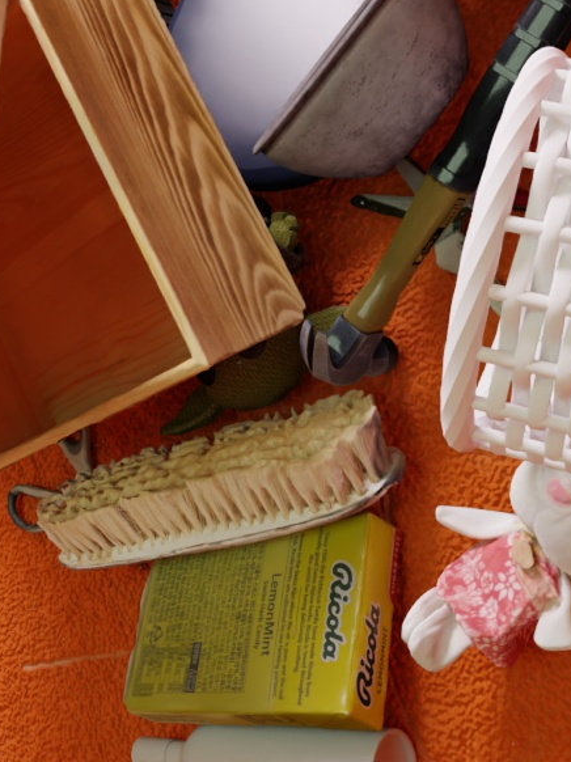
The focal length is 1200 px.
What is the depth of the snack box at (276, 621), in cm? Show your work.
Edge pixels: (137, 623), (392, 621)
True size ≈ 15.9 cm
Apparent size = √((392 - 137)² + (623 - 621)²) = 255 px
Depth = focal length × true size / apparent size = 1200 × 15.9 / 255 = 74.8 cm
